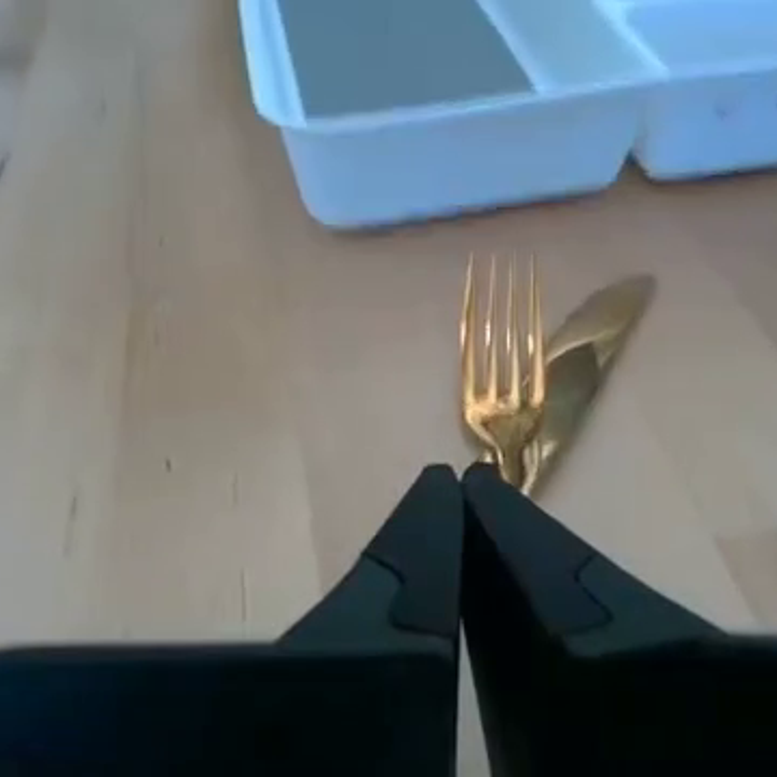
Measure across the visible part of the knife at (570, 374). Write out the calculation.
Real size ≈ 1.7 cm
Endpoints: (547, 361), (599, 391)
Size in the image = √((599 − 547)² + (391 − 361)²) = 60 px
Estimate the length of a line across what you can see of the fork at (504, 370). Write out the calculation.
Real size ≈ 2.4 cm
Endpoints: (463, 372), (545, 369)
Size in the image = √((545 − 463)² + (372 − 369)²) = 82 px
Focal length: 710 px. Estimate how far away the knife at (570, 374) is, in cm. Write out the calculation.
Distance = focal length × real size / size in the image = 710 × 1.7 / 60 = 20.1 cm
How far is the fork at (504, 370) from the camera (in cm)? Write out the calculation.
Distance = focal length × real size / size in the image = 710 × 2.4 / 82 = 20.8 cm
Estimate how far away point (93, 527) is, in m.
0.176
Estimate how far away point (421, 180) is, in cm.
22.3
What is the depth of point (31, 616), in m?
0.162
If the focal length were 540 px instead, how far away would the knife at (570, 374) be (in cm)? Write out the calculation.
Distance = focal length × real size / size in the image = 540 × 1.7 / 60 = 15.3 cm
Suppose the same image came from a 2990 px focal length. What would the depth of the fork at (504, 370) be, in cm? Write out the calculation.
Distance = focal length × real size / size in the image = 2990 × 2.4 / 82 = 87.5 cm
